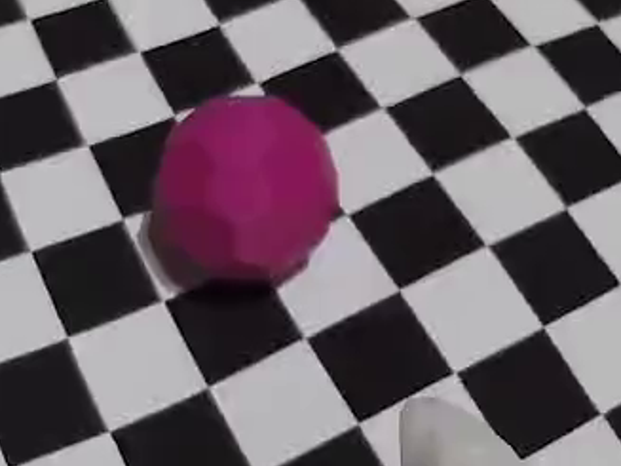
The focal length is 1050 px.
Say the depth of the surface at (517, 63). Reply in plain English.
0.230 m or so.

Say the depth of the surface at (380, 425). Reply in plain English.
0.182 m or so.

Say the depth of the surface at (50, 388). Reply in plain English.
0.185 m or so.

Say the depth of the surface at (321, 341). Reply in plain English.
0.192 m or so.

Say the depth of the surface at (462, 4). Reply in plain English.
0.239 m or so.

